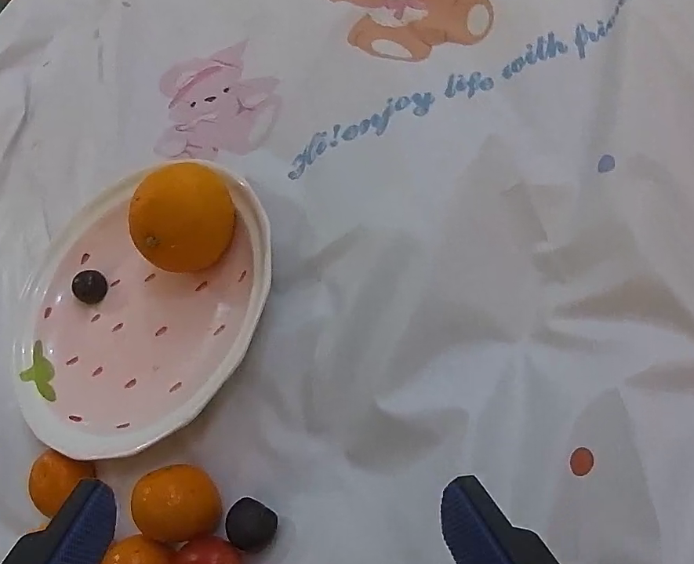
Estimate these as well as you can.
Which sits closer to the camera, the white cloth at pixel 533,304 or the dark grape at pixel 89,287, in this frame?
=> The white cloth.
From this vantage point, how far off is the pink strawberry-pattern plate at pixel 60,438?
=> About 232 mm.
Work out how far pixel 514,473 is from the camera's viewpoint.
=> About 165 mm.
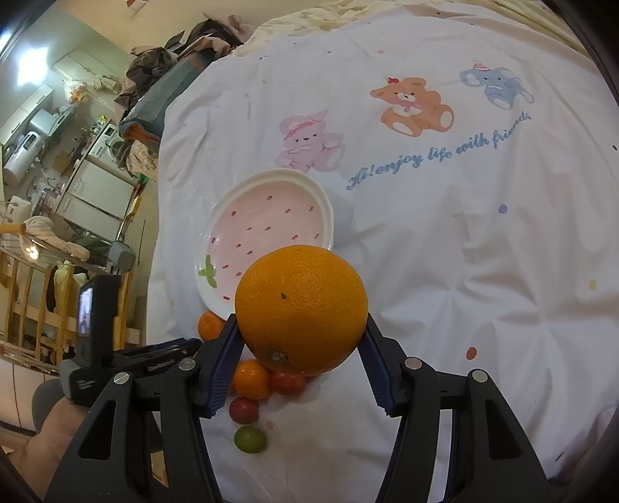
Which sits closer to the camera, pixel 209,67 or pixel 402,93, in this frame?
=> Pixel 402,93.
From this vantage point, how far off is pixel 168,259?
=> About 336 mm.
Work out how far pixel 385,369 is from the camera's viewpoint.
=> About 74 mm.
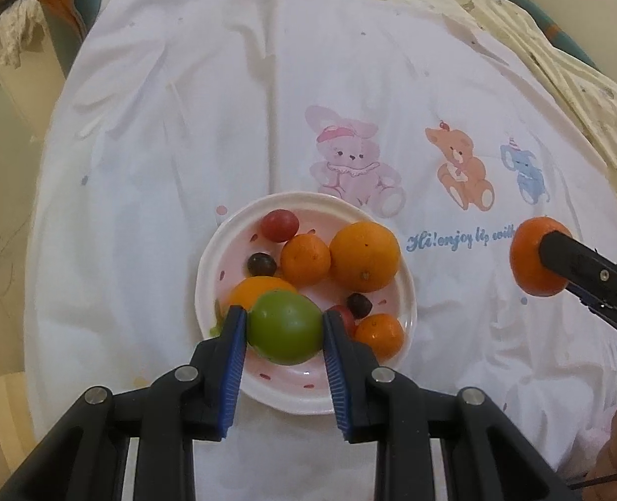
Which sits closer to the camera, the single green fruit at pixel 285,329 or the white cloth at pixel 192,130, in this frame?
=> The single green fruit.
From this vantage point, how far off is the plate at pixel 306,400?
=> About 222 mm.
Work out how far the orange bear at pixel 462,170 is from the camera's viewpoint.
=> About 373 mm.
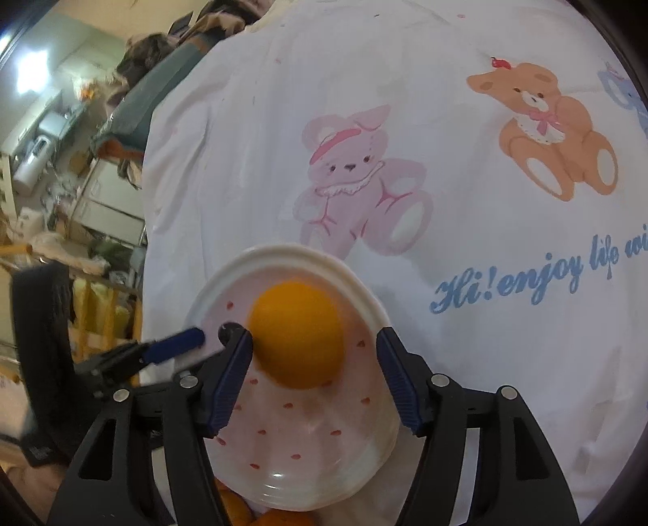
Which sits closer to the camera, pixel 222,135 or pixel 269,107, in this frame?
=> Pixel 269,107.
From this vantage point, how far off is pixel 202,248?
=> About 254 mm.
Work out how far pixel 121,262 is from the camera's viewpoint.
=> About 1730 mm.
